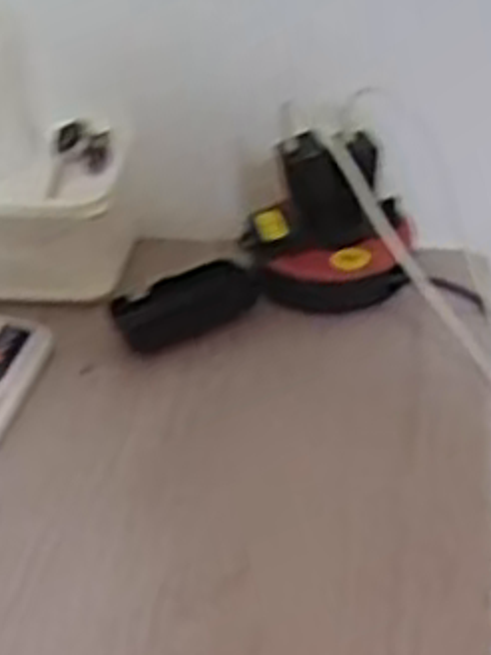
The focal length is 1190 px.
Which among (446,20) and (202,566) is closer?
(202,566)

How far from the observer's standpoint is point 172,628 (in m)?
0.656

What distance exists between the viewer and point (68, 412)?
79.5 cm

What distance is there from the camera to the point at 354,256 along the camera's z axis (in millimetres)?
876

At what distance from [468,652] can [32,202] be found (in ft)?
1.521

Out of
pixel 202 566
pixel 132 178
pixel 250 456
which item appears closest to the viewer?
pixel 202 566

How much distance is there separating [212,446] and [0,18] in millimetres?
324

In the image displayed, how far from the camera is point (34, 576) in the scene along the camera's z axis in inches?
27.10

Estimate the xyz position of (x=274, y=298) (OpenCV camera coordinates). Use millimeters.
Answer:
(20, -20, 865)

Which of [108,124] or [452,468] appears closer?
[452,468]

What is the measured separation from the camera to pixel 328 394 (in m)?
0.805

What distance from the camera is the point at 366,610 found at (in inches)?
26.50

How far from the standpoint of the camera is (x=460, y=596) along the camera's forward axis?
68.0cm

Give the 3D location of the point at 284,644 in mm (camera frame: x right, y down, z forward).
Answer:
(22, 176, 649)

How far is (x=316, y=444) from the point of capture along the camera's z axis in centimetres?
77.2

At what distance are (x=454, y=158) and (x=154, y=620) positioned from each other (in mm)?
416

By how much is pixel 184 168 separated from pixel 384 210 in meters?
0.150

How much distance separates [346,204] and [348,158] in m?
0.034

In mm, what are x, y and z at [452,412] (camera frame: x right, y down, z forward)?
(136, 57, 795)

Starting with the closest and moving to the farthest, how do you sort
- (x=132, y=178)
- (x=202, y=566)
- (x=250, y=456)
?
(x=202, y=566) < (x=250, y=456) < (x=132, y=178)

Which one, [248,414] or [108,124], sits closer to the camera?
[248,414]

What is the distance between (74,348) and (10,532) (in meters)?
0.197

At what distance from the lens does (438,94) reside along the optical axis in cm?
84.8
